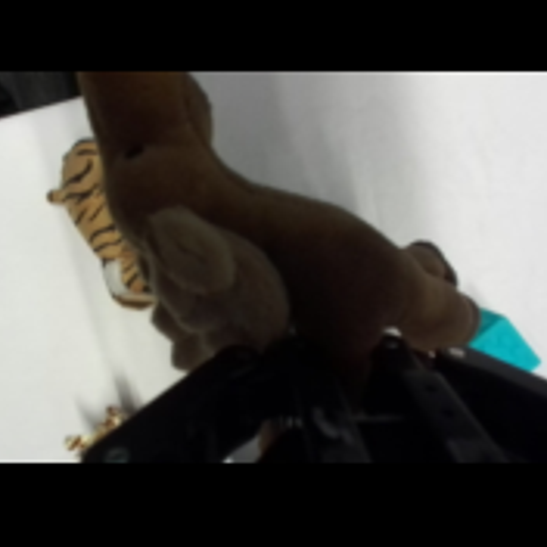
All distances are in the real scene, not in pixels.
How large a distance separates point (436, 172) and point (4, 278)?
40.6cm

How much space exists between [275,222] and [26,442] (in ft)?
1.230

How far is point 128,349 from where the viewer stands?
1.144 feet

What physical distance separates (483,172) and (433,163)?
4.9cm

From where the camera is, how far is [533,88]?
1.161 ft

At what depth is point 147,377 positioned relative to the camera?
354mm

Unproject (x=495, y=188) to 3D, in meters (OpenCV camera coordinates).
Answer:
(0.210, -0.081, 0.363)

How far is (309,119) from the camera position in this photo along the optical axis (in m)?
0.338

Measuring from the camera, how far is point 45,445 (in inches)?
13.91

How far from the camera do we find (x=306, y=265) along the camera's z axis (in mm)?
121

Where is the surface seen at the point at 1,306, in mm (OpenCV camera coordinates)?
(-247, 30, 332)

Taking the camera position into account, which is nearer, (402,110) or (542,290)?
(402,110)

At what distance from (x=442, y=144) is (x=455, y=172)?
1.12 inches

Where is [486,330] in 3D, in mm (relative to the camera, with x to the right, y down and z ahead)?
(181, 49, 327)

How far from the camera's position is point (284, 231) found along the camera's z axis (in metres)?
0.122

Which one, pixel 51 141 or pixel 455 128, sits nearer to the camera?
pixel 51 141

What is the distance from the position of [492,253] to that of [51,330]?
424mm

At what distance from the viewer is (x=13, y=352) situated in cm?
33.9

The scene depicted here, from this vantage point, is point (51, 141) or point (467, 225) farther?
point (467, 225)

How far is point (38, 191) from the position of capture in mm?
322

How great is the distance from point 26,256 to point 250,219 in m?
0.297
